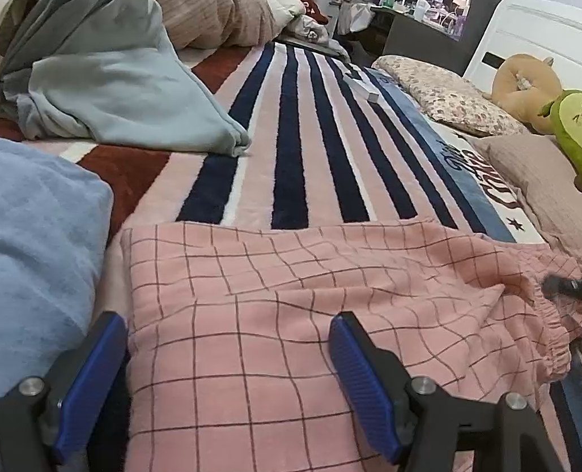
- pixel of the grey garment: column 118, row 81
